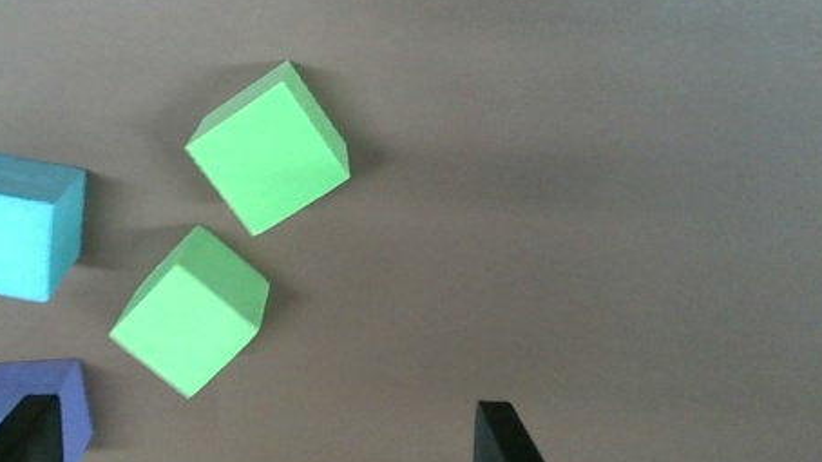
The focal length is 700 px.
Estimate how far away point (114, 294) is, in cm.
44.5
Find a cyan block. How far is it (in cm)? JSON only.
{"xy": [8, 212], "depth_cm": 36.3}
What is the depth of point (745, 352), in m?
0.46
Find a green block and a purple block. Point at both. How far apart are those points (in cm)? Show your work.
Green block: pixel (192, 316), depth ≈ 38.2 cm
Purple block: pixel (0, 388), depth ≈ 43.4 cm
Gap in the image plane ≈ 14.0 cm
Depth gap = 43.4 - 38.2 = 5.2 cm
Straight-line distance = sqrt(gap in the image plane^2 + depth gap^2) = sqrt(14.0^2 + 5.2^2) = 14.9 cm
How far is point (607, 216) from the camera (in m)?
0.43
